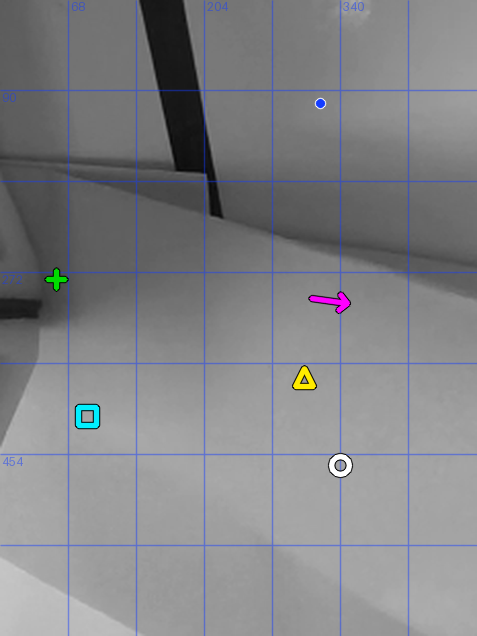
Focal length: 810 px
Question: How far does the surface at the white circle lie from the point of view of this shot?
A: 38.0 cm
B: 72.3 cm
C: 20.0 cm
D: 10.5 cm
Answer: D

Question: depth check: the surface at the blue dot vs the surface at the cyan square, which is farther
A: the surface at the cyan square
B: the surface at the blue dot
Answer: A

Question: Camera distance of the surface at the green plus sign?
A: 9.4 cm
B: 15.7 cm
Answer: A

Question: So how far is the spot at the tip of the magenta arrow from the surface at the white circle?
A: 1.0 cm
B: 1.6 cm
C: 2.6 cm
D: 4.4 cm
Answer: C

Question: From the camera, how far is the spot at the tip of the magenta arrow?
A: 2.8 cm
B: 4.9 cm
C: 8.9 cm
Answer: C

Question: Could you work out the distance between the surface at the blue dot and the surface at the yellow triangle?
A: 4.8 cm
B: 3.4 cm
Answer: B

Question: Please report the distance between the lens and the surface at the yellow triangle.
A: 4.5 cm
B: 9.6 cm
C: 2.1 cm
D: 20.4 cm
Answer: B

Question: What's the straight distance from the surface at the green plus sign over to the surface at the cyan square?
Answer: 2.2 cm.

